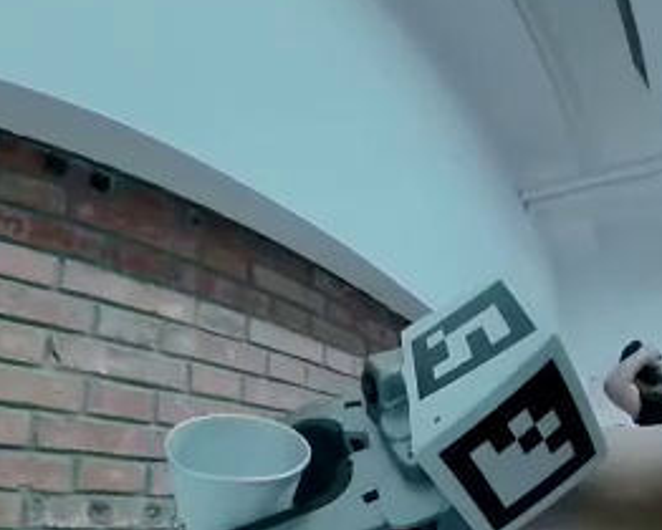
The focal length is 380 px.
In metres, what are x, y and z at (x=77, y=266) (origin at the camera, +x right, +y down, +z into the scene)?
(-0.355, -0.021, 0.487)

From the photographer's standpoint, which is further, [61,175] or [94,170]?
[94,170]

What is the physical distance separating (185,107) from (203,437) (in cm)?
52.2

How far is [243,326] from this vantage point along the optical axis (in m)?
0.720

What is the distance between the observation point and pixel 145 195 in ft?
2.055

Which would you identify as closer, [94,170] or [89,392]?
[89,392]

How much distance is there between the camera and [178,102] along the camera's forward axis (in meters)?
0.560

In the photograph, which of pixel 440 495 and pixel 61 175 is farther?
pixel 61 175

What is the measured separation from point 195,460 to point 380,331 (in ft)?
3.199

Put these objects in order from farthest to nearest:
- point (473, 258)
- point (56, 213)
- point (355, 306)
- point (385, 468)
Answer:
point (473, 258) > point (355, 306) > point (56, 213) > point (385, 468)

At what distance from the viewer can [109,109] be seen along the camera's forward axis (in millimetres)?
458

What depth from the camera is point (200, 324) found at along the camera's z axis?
64.0cm

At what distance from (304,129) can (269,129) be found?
113mm

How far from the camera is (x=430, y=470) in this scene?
131 millimetres

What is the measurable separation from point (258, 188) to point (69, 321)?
1.184 ft

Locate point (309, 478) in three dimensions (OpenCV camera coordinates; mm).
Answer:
(-5, 133, 226)

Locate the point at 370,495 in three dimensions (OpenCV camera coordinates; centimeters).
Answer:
(2.4, 9.8, 15.8)

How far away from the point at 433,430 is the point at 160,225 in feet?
1.984

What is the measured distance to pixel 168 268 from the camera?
2.026 ft

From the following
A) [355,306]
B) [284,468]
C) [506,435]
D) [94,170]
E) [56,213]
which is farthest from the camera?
[355,306]

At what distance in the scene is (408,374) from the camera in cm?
17.8

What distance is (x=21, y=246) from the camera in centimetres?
42.8

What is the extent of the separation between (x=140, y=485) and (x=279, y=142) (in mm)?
633
